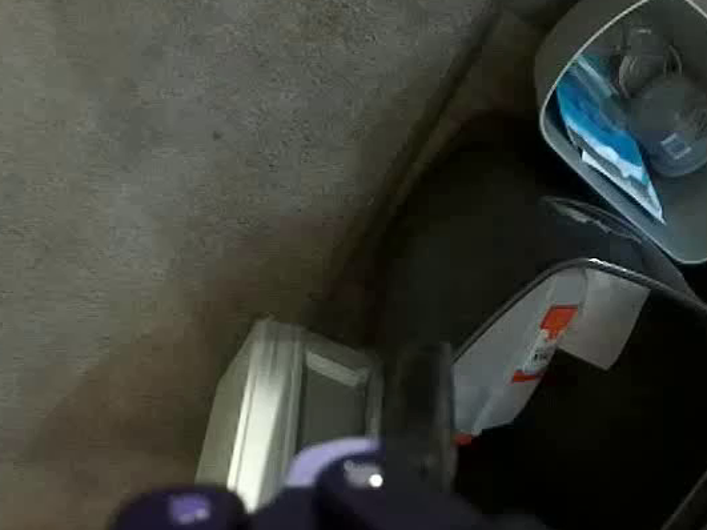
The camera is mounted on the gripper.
Nearer to camera: the bin near x=482, y=224, or pixel x=282, y=312?
The bin near x=482, y=224
Nearer to camera: pixel x=80, y=453, or pixel x=172, y=53?
Pixel x=172, y=53
Nearer to camera: pixel x=665, y=52, or pixel x=385, y=460?
Pixel x=385, y=460
Depth of pixel x=610, y=3 from the viewer?
Approximately 107.5cm
